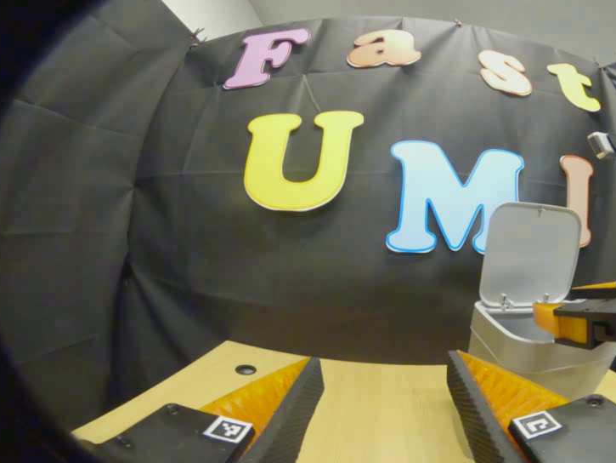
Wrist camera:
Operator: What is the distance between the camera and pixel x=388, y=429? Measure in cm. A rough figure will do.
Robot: 36 cm
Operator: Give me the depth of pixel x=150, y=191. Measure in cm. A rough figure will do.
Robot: 84 cm
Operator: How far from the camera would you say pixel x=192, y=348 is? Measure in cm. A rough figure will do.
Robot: 79 cm
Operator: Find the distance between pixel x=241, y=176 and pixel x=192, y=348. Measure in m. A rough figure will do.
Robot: 0.64 m
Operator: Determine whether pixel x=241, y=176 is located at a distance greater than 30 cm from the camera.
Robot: Yep
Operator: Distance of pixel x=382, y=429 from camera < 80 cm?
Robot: Yep
